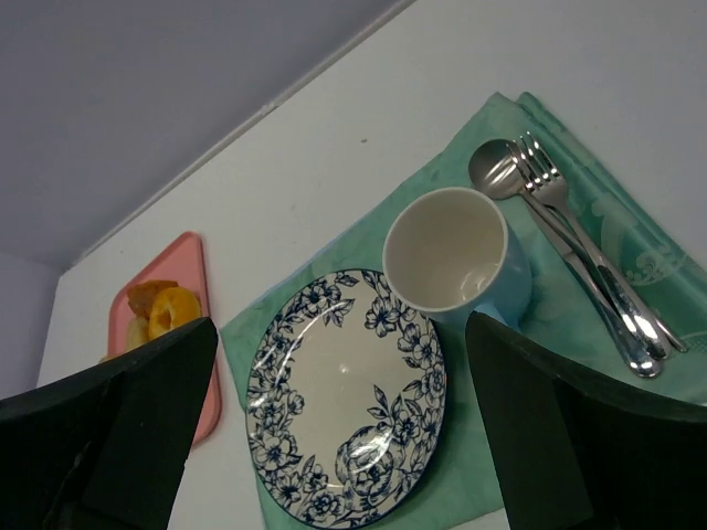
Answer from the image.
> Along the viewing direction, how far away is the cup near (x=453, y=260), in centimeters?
31.9 cm.
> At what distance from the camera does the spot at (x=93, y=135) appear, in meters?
0.656 m.
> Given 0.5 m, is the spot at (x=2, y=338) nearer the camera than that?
No.
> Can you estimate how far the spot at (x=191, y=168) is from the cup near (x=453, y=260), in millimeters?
551 mm.
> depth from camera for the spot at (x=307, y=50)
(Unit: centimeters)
59.5 cm.
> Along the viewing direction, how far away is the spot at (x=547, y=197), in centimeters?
33.3 cm.
